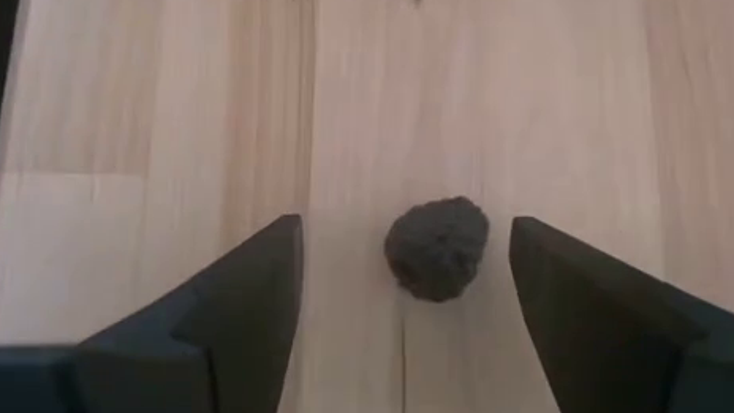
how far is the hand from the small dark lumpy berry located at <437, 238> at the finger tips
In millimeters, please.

11

